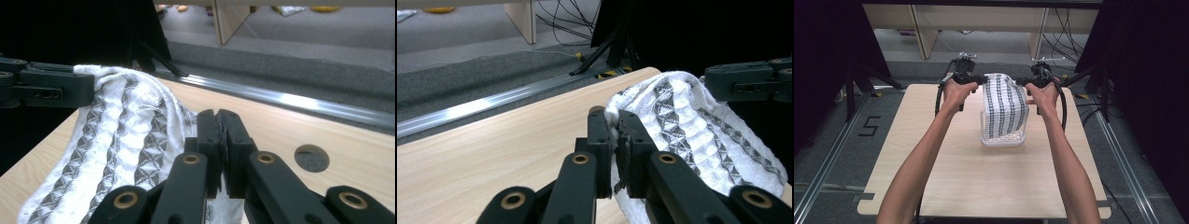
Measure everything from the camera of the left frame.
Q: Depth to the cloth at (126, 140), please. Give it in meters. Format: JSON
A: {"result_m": 0.133}
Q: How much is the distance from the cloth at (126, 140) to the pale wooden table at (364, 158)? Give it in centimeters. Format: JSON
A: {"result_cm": 34.2}
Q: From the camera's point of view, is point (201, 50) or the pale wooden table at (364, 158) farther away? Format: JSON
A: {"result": "point (201, 50)"}
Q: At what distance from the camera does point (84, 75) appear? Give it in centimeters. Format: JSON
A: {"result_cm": 13.7}
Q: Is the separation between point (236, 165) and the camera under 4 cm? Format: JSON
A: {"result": false}
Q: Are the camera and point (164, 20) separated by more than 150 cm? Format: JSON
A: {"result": true}
